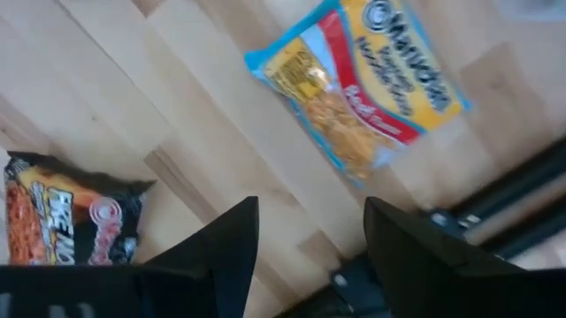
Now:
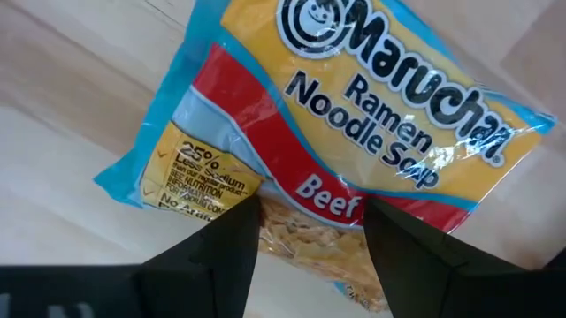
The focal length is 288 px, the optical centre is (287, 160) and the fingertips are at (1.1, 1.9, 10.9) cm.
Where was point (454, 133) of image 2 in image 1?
[423, 88]
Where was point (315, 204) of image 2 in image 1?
[352, 103]
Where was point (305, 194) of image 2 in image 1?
[349, 95]
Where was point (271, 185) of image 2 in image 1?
[334, 86]
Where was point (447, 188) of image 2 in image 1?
[415, 116]
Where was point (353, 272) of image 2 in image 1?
[358, 147]
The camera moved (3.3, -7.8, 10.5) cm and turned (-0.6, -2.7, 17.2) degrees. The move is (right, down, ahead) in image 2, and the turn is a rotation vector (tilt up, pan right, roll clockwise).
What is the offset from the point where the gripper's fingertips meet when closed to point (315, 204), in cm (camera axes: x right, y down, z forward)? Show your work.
In image 1: (352, 103)
Lens distortion: small
Without the rotation = (352, 103) rotated by (0.6, 2.7, -17.2) degrees = (346, 80)
Disparity in y = 80 − 204 = -124 px
Pixels from centre = 80 − 160 = -80 px
Depth = (focal length × move down − pixels from centre × move ahead) ÷ disparity = (288 × (-7.8) − (-80) × 10.5) ÷ (-124) = (-2246.4 − (-840)) ÷ (-124) = -1406.4 ÷ (-124) = 11.3 cm
Right of the camera = (x − centre x) × depth ÷ focal length = (315 − 287) × 11.3 ÷ 288 = 1.1 cm
Down from the camera = (y − centre y) × depth ÷ focal length = (204 − 160) × 11.3 ÷ 288 = 1.7 cm
From the fingertips = (right, down, depth) − fingertips = (1.1, 1.7, 11.3) − (1.1, 1.9, 10.9) = (0.0, -0.2, 0.4) cm
Between the fingers? yes
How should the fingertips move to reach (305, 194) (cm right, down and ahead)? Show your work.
In image 1: (349, 95)
Lens distortion: small
Without the rotation = (349, 95) rotated by (0.6, 2.7, -17.2) degrees = (340, 74)
Disparity in y = 74 − 194 = -120 px
Pixels from centre = 74 − 160 = -86 px
Depth = (focal length × move down − pixels from centre × move ahead) ÷ disparity = (288 × (-7.8) − (-86) × 10.5) ÷ (-120) = (-2246.4 − (-903)) ÷ (-120) = -1343.4 ÷ (-120) = 11.2 cm
Right of the camera = (x − centre x) × depth ÷ focal length = (305 − 287) × 11.2 ÷ 288 = 0.7 cm
Down from the camera = (y − centre y) × depth ÷ focal length = (194 − 160) × 11.2 ÷ 288 = 1.3 cm
From the fingertips = (right, down, depth) − fingertips = (0.7, 1.3, 11.2) − (1.1, 1.9, 10.9) = (-0.4, -0.6, 0.3) cm
Between the fingers? yes
